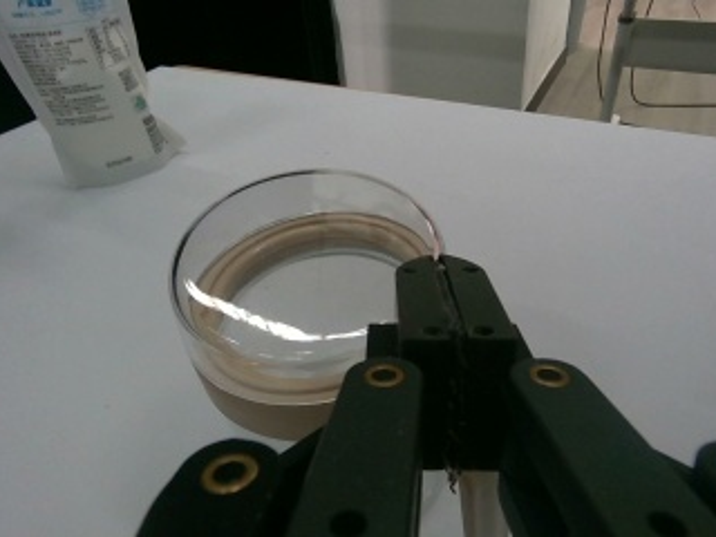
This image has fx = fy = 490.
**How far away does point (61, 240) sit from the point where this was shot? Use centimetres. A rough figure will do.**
36 centimetres.

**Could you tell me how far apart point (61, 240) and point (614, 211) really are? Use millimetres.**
About 379 millimetres apart.

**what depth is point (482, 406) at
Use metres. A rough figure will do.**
The camera is 0.08 metres from point (482, 406).

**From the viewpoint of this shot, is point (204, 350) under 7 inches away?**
yes

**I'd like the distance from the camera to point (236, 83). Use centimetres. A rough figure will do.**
Maybe 56 centimetres.

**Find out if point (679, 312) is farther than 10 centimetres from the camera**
yes

